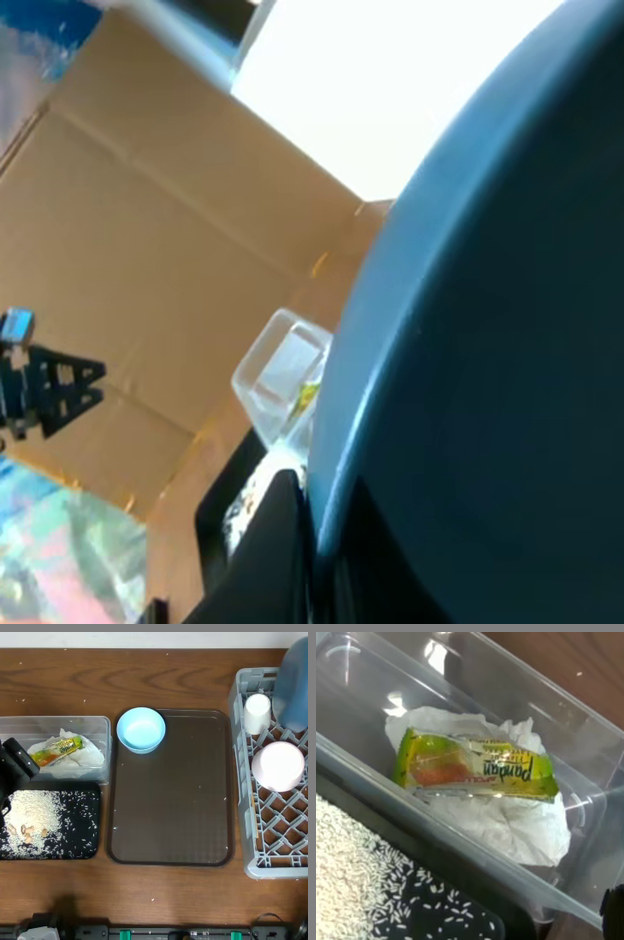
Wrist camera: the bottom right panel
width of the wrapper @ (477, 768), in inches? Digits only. 1.9
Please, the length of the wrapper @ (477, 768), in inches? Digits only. 5.1
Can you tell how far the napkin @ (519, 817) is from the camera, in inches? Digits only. 14.0
